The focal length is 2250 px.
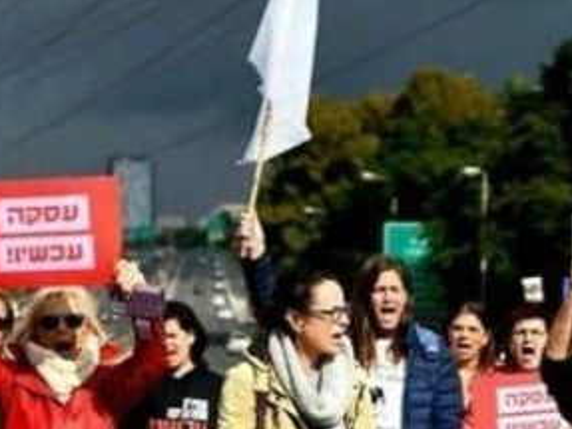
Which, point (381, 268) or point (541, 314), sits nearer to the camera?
point (381, 268)

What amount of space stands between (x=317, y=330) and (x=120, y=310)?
0.70 meters

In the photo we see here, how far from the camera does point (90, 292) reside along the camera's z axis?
23.9 ft

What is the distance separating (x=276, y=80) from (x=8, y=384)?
6.14 feet

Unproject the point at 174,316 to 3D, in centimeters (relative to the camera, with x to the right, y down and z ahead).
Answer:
(-47, 42, 936)

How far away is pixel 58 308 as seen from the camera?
7046 millimetres

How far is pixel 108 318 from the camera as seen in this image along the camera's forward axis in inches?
292

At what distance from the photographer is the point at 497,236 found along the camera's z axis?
80098 millimetres

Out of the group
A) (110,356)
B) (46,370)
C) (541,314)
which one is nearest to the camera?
(46,370)

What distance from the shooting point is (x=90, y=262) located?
280 inches

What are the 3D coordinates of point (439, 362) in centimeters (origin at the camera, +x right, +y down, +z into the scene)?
(57, 55, 835)

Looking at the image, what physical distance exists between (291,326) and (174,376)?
6.89ft

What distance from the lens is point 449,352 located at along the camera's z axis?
855cm

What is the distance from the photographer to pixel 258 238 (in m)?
7.46

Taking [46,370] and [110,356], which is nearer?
[46,370]

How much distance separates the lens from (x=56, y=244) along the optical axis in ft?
23.3

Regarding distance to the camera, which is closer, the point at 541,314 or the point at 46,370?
the point at 46,370

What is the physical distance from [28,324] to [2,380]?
0.64 feet

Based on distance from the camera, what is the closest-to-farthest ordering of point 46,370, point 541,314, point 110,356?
1. point 46,370
2. point 110,356
3. point 541,314

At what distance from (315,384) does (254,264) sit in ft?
1.52

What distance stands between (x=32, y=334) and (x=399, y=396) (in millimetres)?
1715

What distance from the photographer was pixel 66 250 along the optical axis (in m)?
7.11

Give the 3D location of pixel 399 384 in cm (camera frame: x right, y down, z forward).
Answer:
(42, 62, 826)
